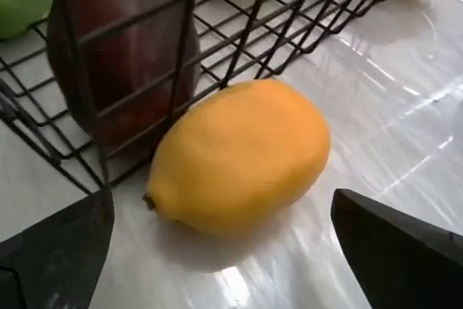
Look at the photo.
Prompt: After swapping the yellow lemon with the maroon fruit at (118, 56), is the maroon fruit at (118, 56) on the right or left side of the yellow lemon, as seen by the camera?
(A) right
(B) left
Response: (A)

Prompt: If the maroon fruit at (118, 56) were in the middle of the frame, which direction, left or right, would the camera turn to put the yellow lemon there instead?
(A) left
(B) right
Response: (B)

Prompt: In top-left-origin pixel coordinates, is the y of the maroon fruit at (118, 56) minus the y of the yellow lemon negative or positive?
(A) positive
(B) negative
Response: (B)

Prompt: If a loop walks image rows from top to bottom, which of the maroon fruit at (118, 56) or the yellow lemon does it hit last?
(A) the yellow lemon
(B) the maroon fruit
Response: (A)

